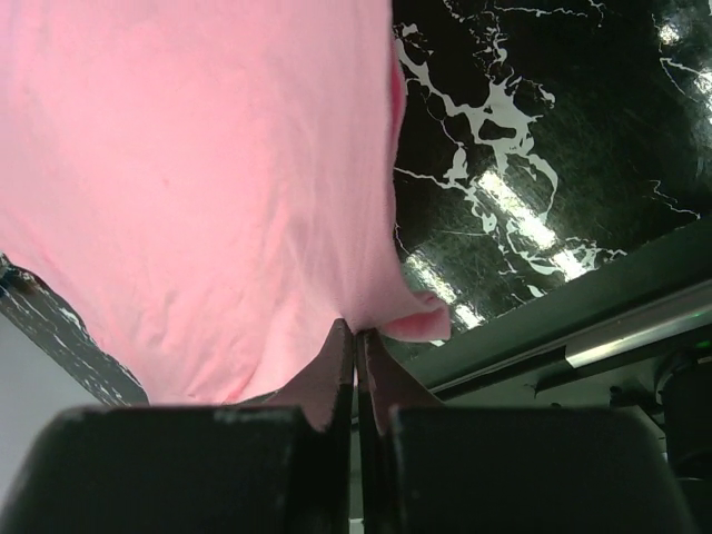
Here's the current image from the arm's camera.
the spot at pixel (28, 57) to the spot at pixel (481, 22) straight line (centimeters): 34.2
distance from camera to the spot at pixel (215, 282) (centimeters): 36.5
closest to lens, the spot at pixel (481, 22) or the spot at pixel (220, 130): spot at pixel (481, 22)
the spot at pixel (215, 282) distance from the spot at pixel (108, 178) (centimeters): 12.7
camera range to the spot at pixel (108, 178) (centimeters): 36.6
